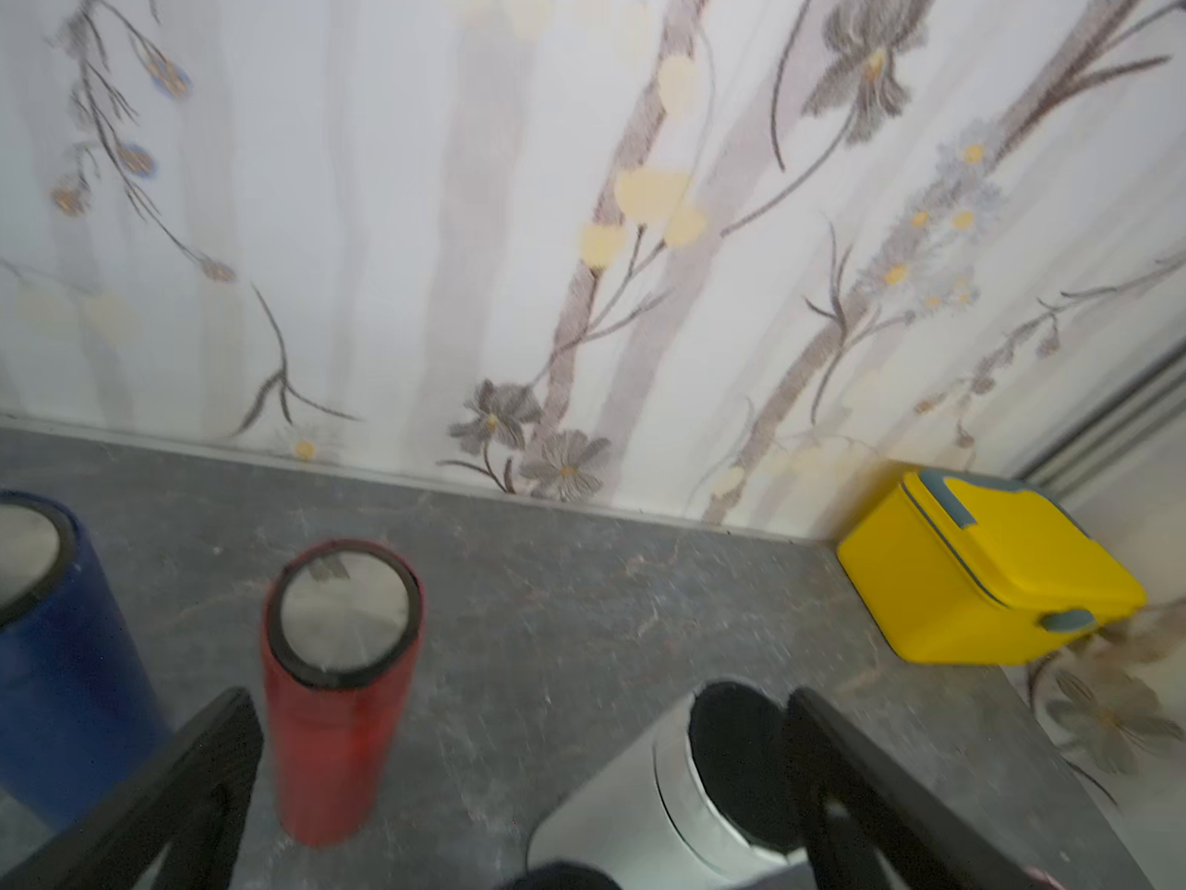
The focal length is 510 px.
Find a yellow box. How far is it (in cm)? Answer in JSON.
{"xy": [981, 578], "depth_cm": 50.2}
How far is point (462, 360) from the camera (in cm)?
48.9
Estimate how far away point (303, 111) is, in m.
0.349
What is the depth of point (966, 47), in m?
0.363
